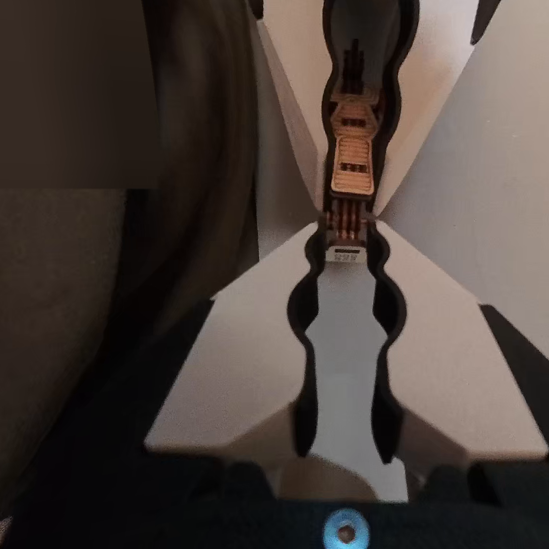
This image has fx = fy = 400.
the sub-assembly at [352, 164] depth from viewpoint: 13.7 centimetres
the spot at [6, 263] depth from viewpoint: 14.7 centimetres
the spot at [253, 426] depth from viewpoint: 6.9 centimetres
the spot at [526, 178] depth from viewpoint: 17.8 centimetres
the spot at [95, 248] depth from viewpoint: 16.7 centimetres
the spot at [21, 217] depth from viewpoint: 15.0 centimetres
viewer distance to the spot at [121, 431]: 7.3 centimetres
